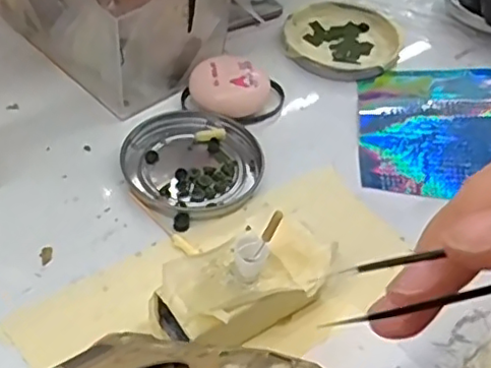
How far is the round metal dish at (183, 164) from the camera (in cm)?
36.3
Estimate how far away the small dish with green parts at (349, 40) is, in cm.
44.4
